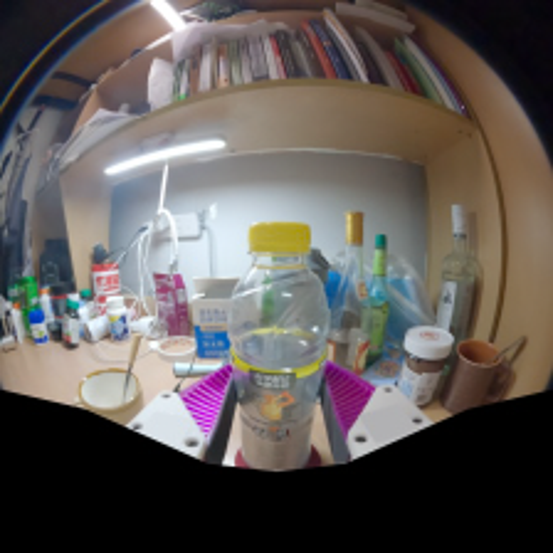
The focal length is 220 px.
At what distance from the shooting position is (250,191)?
0.621 metres

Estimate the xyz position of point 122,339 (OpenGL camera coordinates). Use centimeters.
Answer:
(-38.6, -15.9, -41.2)

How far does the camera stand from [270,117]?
1.006 feet

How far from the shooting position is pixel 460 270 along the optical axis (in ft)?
0.906

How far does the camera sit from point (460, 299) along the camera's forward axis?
0.274 metres

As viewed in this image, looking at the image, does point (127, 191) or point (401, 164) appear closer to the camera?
point (401, 164)

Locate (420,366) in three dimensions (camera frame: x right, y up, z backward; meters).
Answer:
(0.194, -0.124, -0.224)

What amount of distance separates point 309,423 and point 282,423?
1.00 inches

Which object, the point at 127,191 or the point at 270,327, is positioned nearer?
the point at 270,327

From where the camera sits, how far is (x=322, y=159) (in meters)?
0.581

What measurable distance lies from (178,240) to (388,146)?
671 mm

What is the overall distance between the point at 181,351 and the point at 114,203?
0.661m

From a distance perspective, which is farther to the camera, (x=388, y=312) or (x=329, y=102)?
(x=388, y=312)

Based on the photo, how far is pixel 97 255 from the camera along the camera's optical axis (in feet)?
1.566

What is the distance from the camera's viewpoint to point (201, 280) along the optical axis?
1.295ft

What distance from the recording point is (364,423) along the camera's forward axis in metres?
0.065

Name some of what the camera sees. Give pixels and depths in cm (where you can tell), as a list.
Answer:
- jar (428, 361): 21.7 cm
- small bowl (109, 388)
- shelf (272, 112): 28.9 cm
- capped bottle (277, 346): 9.2 cm

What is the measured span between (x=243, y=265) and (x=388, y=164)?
0.563 metres
